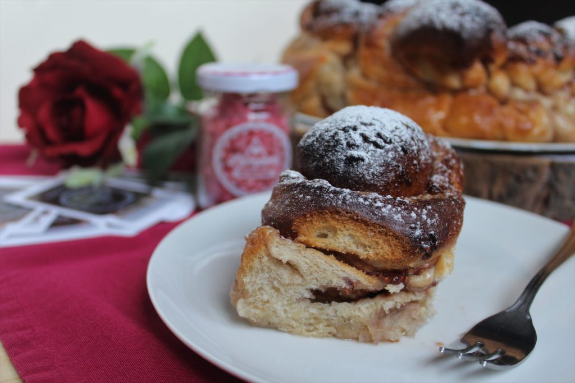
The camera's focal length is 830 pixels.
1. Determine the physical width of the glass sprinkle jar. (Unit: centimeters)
About 4.6 centimetres.
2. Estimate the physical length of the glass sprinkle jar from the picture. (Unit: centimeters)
About 7.3 centimetres.
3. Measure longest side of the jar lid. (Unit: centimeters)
About 5.1 centimetres.
